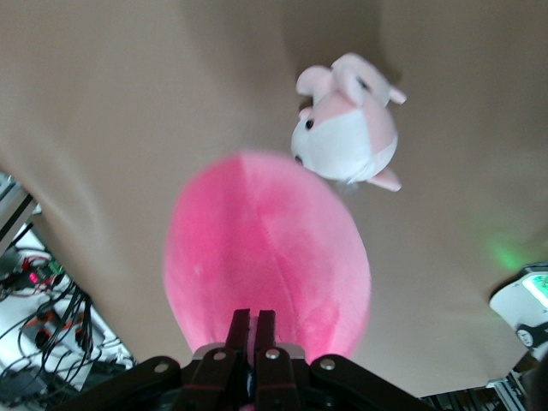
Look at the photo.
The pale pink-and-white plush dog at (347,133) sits 34.1 cm from the camera.
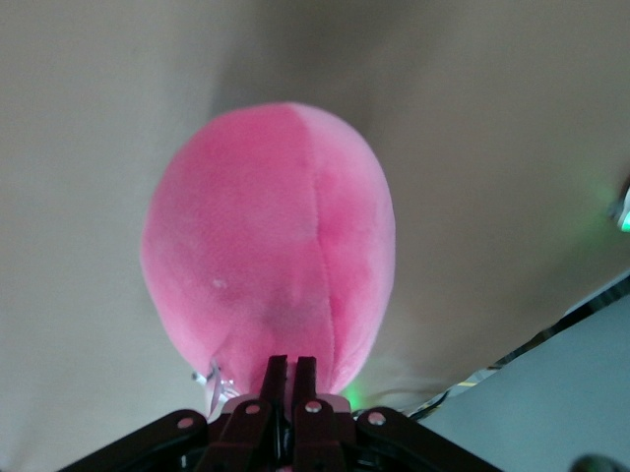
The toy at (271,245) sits 19.2 cm from the camera.
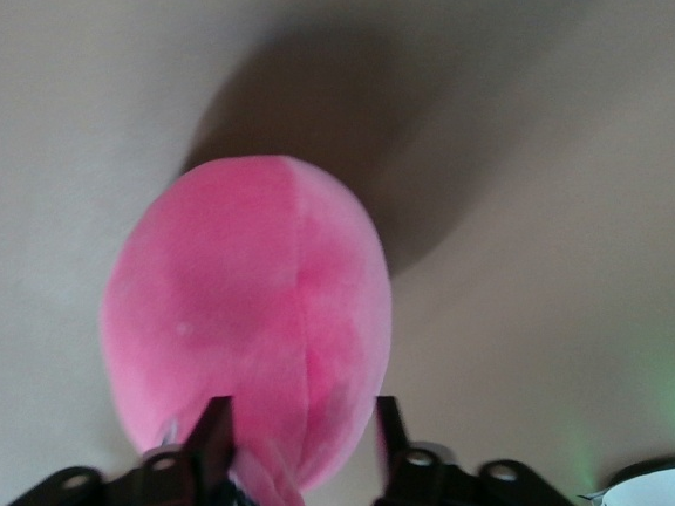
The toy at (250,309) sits 16.6 cm from the camera.
